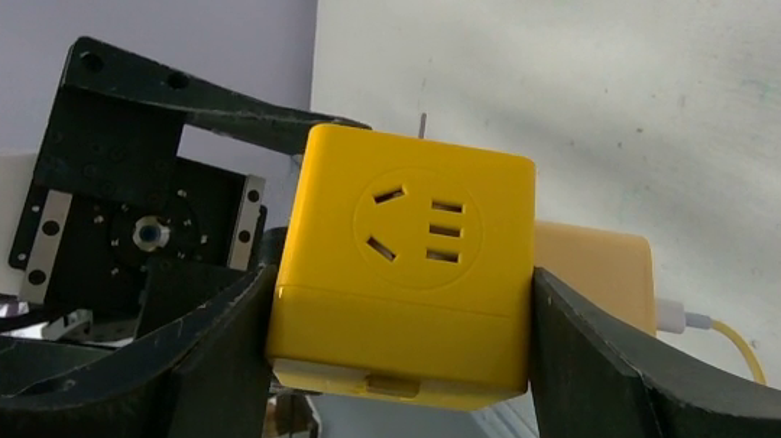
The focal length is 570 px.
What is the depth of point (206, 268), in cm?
24.1
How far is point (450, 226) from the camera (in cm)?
13.3
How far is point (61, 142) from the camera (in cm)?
22.0
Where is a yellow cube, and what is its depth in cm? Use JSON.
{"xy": [402, 299], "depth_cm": 12.5}
